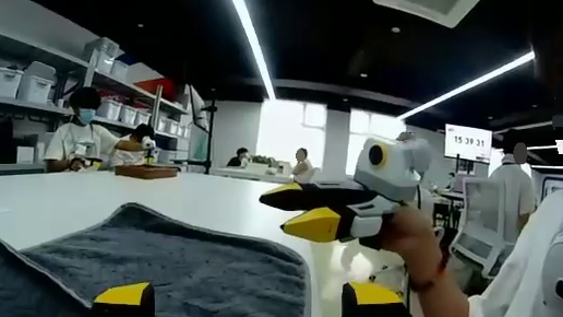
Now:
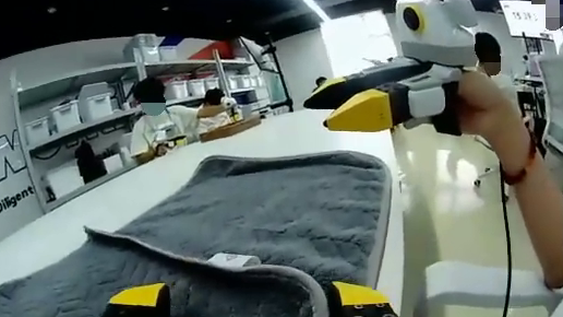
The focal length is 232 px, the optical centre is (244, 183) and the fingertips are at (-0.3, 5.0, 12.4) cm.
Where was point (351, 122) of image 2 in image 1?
[304, 231]
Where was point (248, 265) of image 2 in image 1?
out of view
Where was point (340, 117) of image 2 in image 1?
[296, 225]
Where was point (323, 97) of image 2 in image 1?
[277, 198]
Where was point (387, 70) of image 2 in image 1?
[338, 189]
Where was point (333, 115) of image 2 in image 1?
[290, 222]
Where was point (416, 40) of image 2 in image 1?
[371, 173]
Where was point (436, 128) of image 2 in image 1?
[360, 241]
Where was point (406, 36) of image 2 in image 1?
[364, 166]
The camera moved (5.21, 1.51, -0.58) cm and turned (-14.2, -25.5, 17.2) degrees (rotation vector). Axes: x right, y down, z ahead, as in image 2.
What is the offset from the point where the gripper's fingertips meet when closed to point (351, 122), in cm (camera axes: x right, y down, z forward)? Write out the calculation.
Match in image 1: (304, 231)
Lens distortion: too large to triangulate
Depth ≈ 14.2 cm
Right of the camera ≈ 7.3 cm
Down from the camera ≈ -4.1 cm
From the fingertips = (right, down, depth) − fingertips = (7.3, -4.1, 14.2) − (-0.3, 5.0, 12.4) = (7.6, -9.1, 1.8) cm
Would closing now pinch that exact spot? no
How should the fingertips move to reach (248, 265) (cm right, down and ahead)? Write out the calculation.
Match in image 1: out of view, so can't triangulate
Depth ≈ 13.9 cm
Right of the camera ≈ 0.2 cm
Down from the camera ≈ 5.1 cm
From the fingertips = (right, down, depth) − fingertips = (0.2, 5.1, 13.9) − (-0.3, 5.0, 12.4) = (0.5, 0.1, 1.5) cm
Would closing now pinch that exact spot? maybe
